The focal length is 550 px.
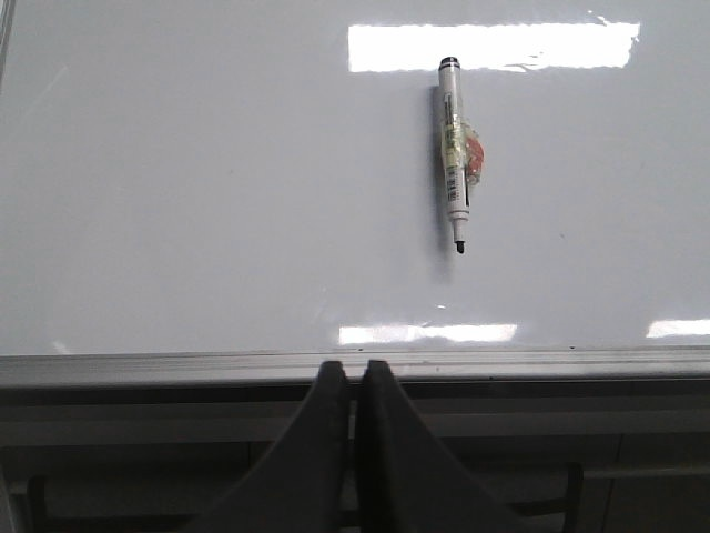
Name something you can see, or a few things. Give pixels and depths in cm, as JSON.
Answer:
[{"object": "whiteboard", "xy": [201, 189], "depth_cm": 36.1}, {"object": "marker", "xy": [455, 156], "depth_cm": 35.6}]

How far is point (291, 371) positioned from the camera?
33.4 centimetres

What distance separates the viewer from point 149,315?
33.8 cm

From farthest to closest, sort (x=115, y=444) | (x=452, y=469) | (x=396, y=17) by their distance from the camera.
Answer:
(x=396, y=17), (x=115, y=444), (x=452, y=469)

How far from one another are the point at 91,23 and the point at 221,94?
0.338 feet

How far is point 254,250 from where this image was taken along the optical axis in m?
0.354

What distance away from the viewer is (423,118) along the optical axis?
388mm

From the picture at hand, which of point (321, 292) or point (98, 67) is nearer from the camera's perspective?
point (321, 292)

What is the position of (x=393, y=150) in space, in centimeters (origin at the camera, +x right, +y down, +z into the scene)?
(2.6, -6.5, 38.0)

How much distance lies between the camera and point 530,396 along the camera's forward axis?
1.177 feet

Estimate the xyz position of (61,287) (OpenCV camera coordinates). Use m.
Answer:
(-0.180, 0.026, 0.338)

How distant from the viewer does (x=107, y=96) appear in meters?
0.371

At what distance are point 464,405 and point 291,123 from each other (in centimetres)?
22.4

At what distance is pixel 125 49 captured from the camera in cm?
38.0

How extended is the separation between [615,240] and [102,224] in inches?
13.35

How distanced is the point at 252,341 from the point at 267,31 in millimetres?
219

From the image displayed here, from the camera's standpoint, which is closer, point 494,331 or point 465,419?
point 494,331

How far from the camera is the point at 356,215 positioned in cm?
36.6
